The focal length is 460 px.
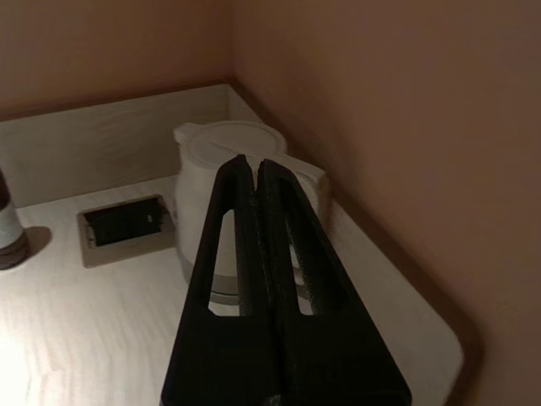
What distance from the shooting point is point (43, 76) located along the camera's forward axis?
61.5cm

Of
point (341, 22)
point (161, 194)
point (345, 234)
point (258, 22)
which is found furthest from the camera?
point (161, 194)

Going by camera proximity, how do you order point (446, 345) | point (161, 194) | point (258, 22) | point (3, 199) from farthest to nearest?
1. point (161, 194)
2. point (258, 22)
3. point (3, 199)
4. point (446, 345)

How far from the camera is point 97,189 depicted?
2.382 feet

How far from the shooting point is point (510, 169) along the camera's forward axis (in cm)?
29.7

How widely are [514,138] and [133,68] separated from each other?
535 millimetres

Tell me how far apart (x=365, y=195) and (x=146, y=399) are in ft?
0.97

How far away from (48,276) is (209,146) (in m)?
0.29

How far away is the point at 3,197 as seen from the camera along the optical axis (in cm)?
54.1

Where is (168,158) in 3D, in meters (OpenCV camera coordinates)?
(-0.171, -0.074, 0.750)

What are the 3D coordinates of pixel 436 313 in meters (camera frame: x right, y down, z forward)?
(0.125, 0.084, 0.370)

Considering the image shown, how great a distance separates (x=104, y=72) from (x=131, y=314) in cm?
35.0

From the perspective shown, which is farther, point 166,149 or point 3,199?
point 166,149

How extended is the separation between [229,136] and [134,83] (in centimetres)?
25.2

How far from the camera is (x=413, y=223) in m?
0.40

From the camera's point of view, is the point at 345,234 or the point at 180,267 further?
the point at 180,267

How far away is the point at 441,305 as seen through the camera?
37.6 centimetres

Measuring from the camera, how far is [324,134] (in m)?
0.50

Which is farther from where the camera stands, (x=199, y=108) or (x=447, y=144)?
(x=199, y=108)

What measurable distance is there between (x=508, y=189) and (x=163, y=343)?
374 millimetres

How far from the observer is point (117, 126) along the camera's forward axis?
2.229ft

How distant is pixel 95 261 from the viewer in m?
0.60

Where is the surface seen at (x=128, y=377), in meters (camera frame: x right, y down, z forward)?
(-0.150, 0.183, 0.473)
